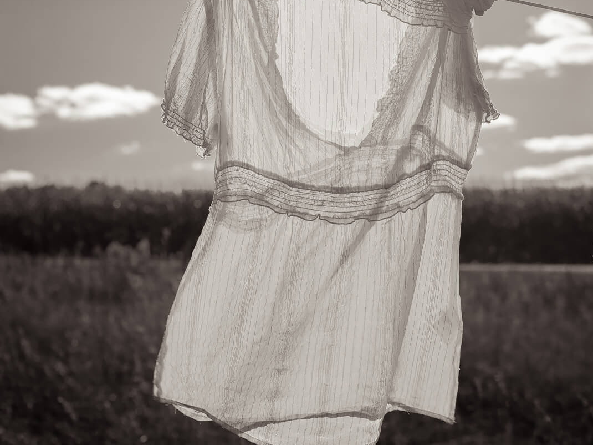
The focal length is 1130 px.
Input: how far away is the ruffled trim at column 340, row 197 from the camera in this shot
Tell me briefly.
Output: 1.4 meters.
Input: In this photo, does the blouse sleeve at column 195, row 70 lie less than 1 meter from the point the shot was taken from? Return a boolean.
Output: false
Input: Give me the range from the camera to pixel column 430, row 369. Tell me briefly.
Output: 1.5 meters, roughly.
Input: Checking: how far is pixel column 359, row 374 from my camera right now? Tell me briefly.
Output: Maybe 1.4 meters.
Input: I need the actual distance from pixel column 278, row 216 to the blouse sleeve at column 195, row 70, not the on-screen one. Answer in a sentence.
Output: I get 0.2 meters.
